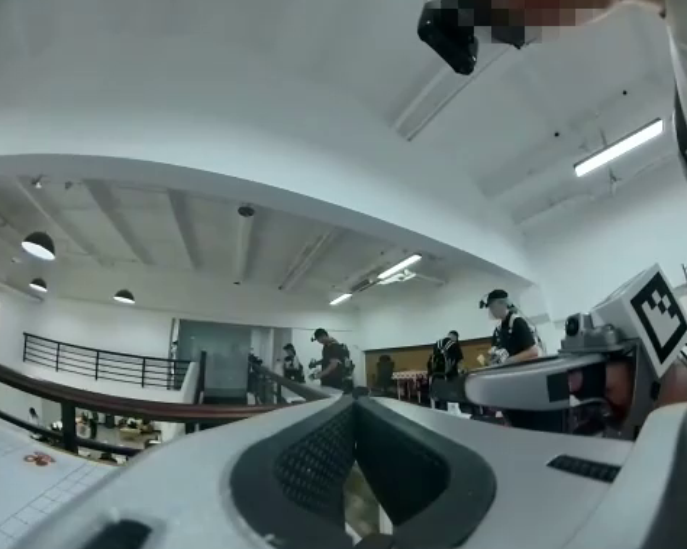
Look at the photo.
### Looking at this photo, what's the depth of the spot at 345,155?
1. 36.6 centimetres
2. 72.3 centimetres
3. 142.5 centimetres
3

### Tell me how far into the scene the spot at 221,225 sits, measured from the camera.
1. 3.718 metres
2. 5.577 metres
1

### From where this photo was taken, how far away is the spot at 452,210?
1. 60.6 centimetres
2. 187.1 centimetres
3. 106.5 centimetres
2

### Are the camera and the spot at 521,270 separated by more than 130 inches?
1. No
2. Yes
1

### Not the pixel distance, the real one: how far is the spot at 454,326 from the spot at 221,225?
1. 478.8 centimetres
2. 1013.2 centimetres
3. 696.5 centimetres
1

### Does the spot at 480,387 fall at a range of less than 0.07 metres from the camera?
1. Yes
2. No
2

